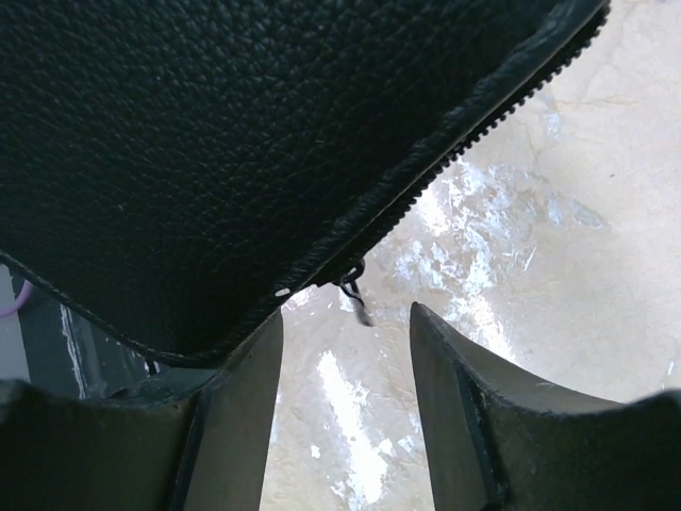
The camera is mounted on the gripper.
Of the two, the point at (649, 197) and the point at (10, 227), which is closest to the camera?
The point at (10, 227) is closest.
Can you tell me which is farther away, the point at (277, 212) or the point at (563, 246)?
That would be the point at (563, 246).
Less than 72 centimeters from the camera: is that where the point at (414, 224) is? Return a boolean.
True
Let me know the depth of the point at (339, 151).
Depth: 5.9 centimeters.
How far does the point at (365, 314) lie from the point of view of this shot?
32.8 centimeters or so.
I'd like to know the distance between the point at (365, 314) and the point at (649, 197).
Straight line: 22.6 centimeters.
